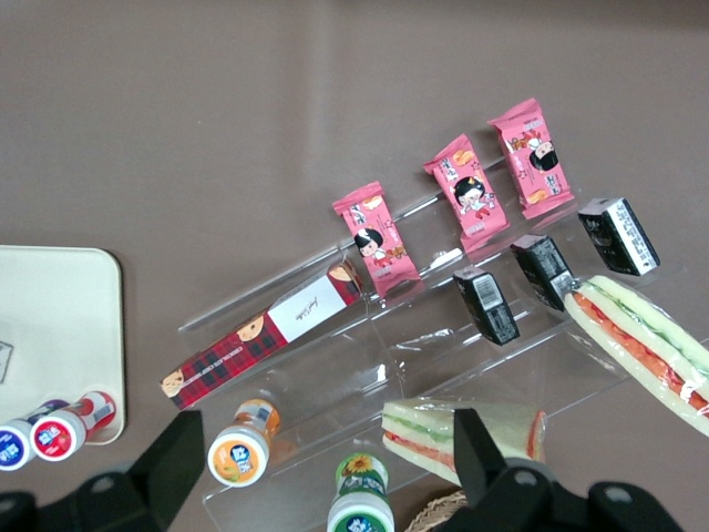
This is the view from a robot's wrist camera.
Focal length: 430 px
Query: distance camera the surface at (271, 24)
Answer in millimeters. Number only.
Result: 522
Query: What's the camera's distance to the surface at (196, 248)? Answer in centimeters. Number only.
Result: 55.2
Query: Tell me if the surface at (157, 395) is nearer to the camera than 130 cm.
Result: yes
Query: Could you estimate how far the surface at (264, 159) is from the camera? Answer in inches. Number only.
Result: 21.2
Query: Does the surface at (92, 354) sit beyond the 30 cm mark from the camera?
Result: yes
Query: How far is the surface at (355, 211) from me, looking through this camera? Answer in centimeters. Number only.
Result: 47.6
